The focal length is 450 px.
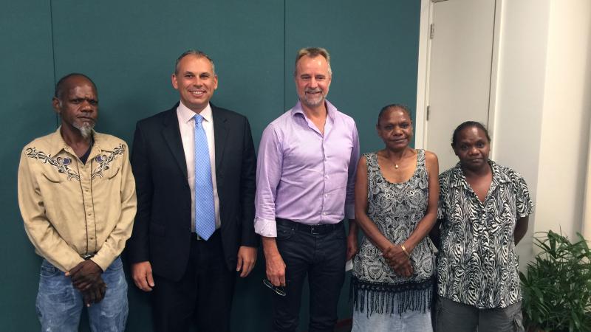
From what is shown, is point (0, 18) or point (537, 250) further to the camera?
point (537, 250)

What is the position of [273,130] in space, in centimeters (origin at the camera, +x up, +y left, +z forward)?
(16, 10, 208)

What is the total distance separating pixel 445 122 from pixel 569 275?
4.07 ft

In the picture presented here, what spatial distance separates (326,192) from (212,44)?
101 cm

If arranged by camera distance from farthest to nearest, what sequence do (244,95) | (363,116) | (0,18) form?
(363,116)
(244,95)
(0,18)

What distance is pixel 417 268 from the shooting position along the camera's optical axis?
80.0 inches

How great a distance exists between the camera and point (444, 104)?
3.21m

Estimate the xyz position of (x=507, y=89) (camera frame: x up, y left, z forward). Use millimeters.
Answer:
(481, -1336, 2832)

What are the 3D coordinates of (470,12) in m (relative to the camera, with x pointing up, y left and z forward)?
(1.02, -1.17, 3.00)

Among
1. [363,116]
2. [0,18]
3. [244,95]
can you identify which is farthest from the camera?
[363,116]

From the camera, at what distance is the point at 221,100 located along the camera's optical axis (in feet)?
8.09

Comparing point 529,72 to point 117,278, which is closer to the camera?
point 117,278

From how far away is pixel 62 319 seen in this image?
187cm

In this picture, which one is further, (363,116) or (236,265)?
(363,116)

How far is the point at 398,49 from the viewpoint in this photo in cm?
310

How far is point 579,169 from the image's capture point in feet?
9.62

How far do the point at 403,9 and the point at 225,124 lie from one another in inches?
66.7

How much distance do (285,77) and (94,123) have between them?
1.15m

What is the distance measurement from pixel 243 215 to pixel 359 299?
0.68m

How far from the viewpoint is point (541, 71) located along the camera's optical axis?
2.66 m

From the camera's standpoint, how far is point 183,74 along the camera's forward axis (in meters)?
2.00

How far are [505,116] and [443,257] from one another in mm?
1247

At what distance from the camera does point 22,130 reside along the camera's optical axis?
2.00 m
